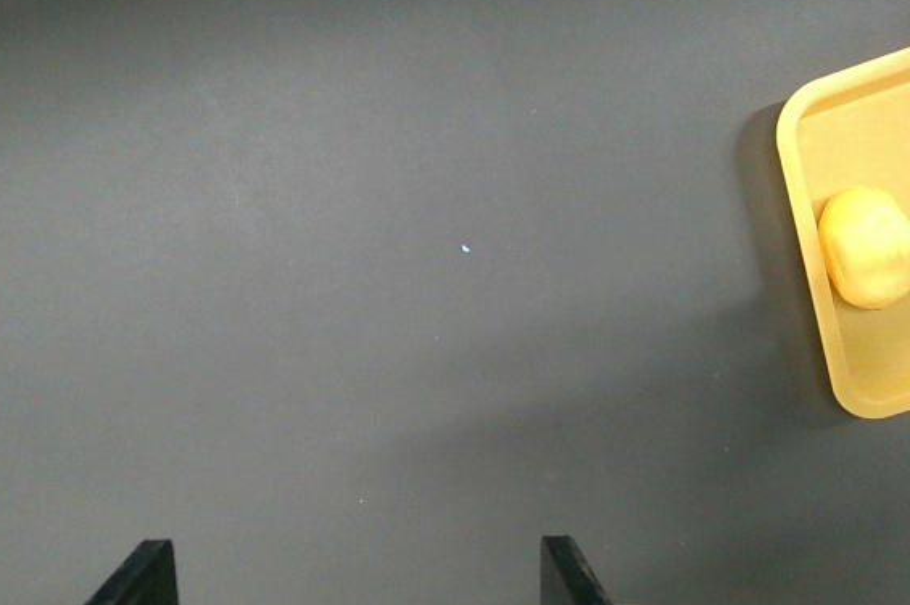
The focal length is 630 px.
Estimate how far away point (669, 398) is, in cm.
50.9
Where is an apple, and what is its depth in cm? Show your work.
Position in the image: (862, 227)
Opposite edges: (864, 187), (864, 308)
Size in pixels = 308 - 187 = 121 px
Physical size: about 8.7 cm
Distance = focal length * physical size / size in pixels = 630 * 8.7 / 121 = 45.3 cm
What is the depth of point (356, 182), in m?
0.48
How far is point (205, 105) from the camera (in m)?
0.47
